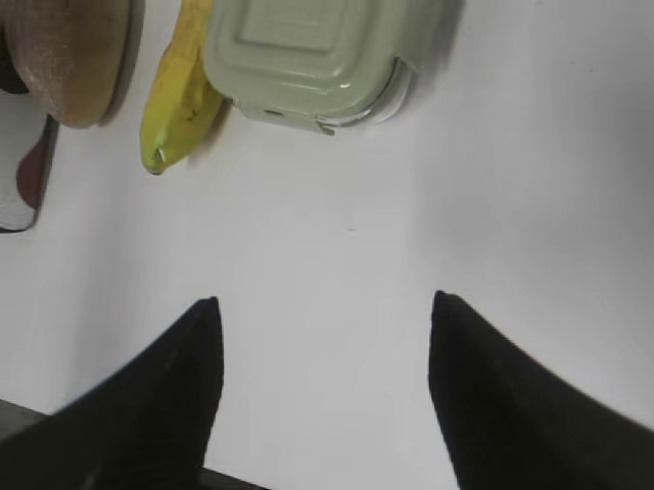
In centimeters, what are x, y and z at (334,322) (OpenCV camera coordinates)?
(0.3, 5.1, 26.4)

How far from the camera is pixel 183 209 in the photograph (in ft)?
1.035

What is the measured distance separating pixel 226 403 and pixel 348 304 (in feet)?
0.315

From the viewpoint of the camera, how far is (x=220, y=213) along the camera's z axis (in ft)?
0.993

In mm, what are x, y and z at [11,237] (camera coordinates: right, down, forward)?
(-241, 8, 384)

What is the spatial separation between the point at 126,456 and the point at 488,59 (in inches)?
9.19

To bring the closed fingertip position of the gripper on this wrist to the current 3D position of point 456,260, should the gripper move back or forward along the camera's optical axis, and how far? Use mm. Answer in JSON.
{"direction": "forward", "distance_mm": 119}

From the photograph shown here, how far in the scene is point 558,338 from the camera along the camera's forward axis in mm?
218

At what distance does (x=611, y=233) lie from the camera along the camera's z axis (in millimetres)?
214

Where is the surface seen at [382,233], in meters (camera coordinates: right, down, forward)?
(0.027, 0.004, 0.258)

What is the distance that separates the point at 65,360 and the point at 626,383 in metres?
0.335

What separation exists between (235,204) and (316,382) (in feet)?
0.368

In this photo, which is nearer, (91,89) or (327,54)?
(327,54)

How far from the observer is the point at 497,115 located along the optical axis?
23.9cm

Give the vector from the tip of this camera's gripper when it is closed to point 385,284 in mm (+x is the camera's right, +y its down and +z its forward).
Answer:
(30, 4, 133)

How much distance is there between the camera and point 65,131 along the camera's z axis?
1.206ft

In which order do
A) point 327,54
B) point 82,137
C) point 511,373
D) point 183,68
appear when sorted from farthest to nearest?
point 82,137
point 183,68
point 327,54
point 511,373

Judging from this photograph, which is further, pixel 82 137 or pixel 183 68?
pixel 82 137

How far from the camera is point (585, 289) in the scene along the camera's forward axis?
21.6cm

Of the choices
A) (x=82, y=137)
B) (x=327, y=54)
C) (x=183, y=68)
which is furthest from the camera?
(x=82, y=137)

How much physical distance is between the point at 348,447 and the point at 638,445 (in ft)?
0.693

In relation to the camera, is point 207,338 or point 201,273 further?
point 201,273

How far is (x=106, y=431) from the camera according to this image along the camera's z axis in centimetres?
6.8

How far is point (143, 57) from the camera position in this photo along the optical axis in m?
0.339

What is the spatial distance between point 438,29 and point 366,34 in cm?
6.7

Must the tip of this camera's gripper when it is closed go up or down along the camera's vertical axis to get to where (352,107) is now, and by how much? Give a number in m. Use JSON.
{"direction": "up", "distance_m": 0.075}

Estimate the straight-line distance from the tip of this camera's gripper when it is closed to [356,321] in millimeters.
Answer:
141
